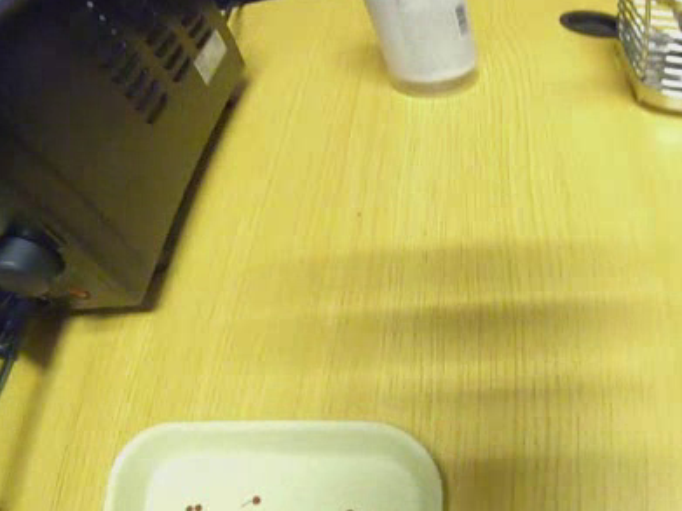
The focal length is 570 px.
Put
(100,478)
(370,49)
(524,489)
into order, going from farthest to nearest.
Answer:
(370,49) → (100,478) → (524,489)

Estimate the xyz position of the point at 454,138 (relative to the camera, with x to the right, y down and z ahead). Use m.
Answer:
(0.063, -0.080, 0.320)

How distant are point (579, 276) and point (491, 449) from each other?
3.87 inches

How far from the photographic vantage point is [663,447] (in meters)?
0.183

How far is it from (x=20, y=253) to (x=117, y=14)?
0.151 metres

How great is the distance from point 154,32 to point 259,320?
0.202 m

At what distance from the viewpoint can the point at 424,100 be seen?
35.0cm

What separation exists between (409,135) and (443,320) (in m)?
0.143

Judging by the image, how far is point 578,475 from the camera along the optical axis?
0.188 m

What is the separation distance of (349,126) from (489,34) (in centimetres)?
14.8

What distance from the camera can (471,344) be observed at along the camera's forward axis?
23.9 centimetres

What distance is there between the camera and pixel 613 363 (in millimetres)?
211

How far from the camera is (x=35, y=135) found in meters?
0.215

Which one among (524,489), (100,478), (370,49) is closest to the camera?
(524,489)

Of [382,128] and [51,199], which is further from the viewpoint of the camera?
[382,128]

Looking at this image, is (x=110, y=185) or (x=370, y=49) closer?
(x=110, y=185)

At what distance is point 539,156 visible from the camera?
0.296 m

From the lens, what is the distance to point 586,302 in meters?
0.233

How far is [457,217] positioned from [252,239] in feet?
0.389

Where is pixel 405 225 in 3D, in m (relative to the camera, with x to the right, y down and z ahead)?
(0.032, -0.018, 0.291)

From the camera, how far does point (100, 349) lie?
321 mm

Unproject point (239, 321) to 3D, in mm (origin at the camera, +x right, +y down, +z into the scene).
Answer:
(-54, 39, 299)

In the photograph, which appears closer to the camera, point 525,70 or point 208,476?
point 208,476
